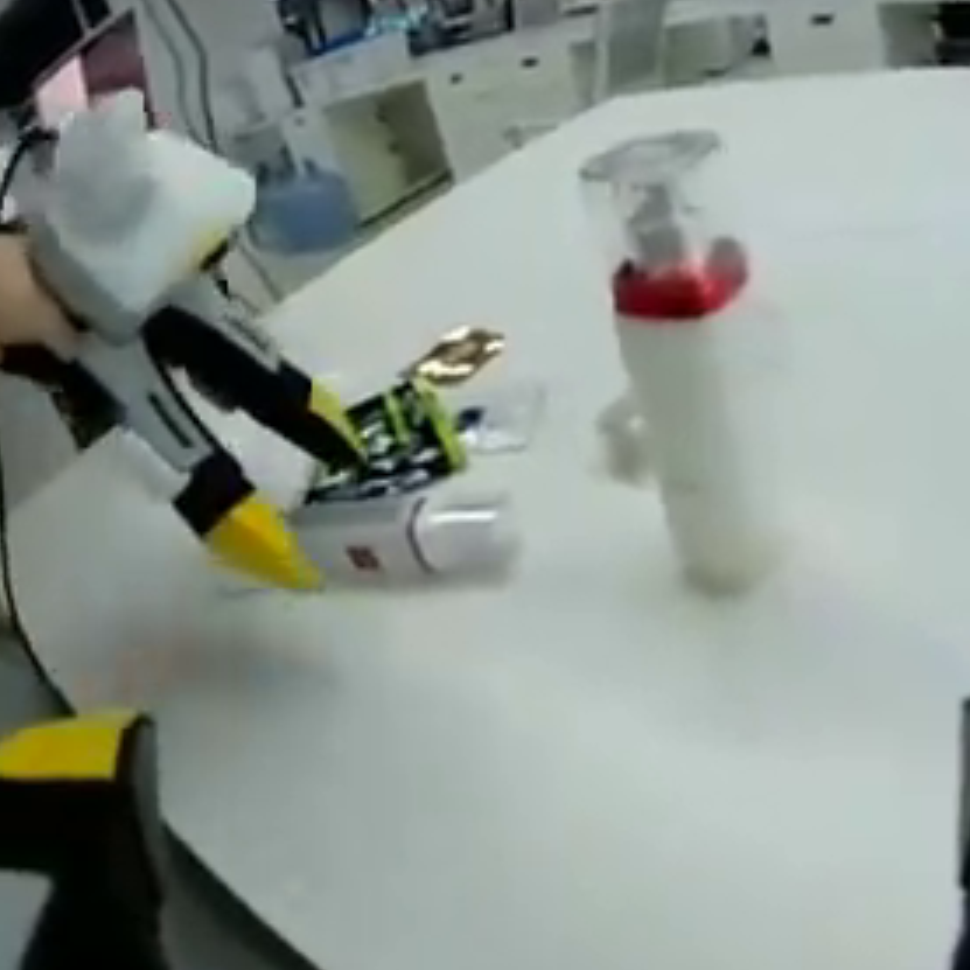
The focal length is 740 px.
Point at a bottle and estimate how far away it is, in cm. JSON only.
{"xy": [677, 253], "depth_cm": 21.6}
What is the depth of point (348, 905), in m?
0.193
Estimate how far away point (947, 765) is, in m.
0.182
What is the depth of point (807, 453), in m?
0.327
